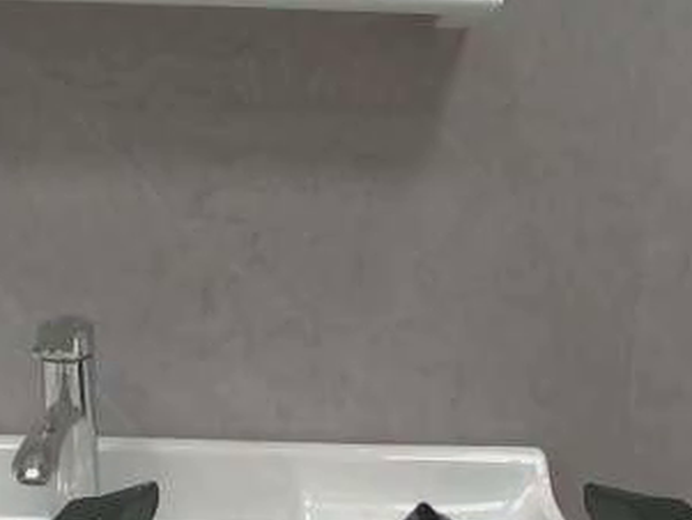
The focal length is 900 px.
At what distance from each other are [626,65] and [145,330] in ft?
1.532

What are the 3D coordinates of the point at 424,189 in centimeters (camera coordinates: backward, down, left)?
(-77.2, -5.9, -6.6)

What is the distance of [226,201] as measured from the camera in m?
0.764

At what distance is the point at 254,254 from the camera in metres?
0.773

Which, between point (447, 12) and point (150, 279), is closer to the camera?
point (447, 12)

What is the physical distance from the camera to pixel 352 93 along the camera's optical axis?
756 mm

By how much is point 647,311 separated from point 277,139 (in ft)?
1.175

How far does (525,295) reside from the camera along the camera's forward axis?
791mm

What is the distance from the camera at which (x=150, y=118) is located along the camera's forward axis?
75.0 cm

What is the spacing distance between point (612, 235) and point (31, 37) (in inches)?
20.36

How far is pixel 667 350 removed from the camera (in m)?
0.805

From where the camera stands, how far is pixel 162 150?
75.4 centimetres

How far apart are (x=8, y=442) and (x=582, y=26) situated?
605 millimetres

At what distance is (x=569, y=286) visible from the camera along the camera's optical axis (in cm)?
79.2

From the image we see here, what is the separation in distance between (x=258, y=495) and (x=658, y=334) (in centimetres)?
38.1

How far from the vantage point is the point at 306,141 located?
0.760m

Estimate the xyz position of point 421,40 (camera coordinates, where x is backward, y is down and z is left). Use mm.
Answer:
(-752, -181, -62)

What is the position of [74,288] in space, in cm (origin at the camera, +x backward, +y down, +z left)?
(-76.9, 2.5, 23.4)

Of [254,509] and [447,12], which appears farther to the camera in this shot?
[254,509]

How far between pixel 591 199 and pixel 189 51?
0.362 meters
